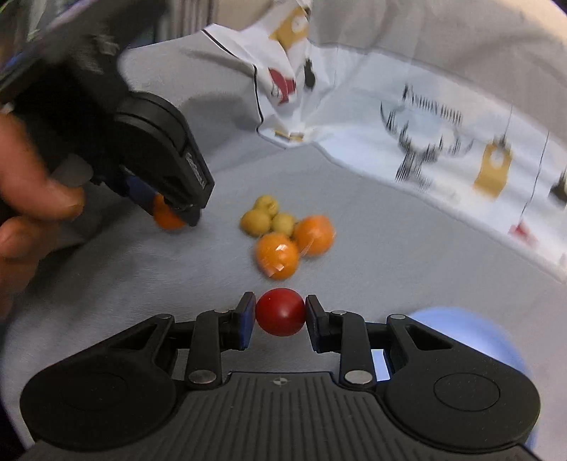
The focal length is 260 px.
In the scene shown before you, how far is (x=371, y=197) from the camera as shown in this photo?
348 mm

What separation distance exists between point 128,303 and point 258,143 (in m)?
0.321

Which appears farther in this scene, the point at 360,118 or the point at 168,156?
the point at 360,118

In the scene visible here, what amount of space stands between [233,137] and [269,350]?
0.322 meters

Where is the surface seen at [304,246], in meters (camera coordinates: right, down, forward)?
(0.021, 0.008, 0.244)

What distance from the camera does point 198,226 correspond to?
269 mm

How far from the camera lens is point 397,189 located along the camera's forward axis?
1.227 ft

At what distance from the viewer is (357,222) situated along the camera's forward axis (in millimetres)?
307

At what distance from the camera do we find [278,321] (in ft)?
0.413

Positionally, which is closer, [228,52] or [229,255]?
[229,255]

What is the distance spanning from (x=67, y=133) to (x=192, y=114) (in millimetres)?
215

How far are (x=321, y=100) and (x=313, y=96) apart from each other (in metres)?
0.020

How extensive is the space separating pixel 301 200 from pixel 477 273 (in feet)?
0.810

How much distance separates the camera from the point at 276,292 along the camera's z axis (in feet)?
0.442

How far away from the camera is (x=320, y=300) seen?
0.226 metres

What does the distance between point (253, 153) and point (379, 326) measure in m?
0.353

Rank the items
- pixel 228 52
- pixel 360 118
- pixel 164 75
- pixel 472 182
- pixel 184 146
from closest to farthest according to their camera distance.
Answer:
pixel 184 146
pixel 164 75
pixel 228 52
pixel 472 182
pixel 360 118

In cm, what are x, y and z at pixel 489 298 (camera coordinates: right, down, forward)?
(24.9, 7.2, 23.8)

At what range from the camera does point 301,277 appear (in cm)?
24.1

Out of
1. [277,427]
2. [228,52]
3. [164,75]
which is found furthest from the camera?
[228,52]

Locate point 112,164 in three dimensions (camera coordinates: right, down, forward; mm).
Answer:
(-96, -42, 124)

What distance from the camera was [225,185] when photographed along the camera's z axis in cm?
32.2
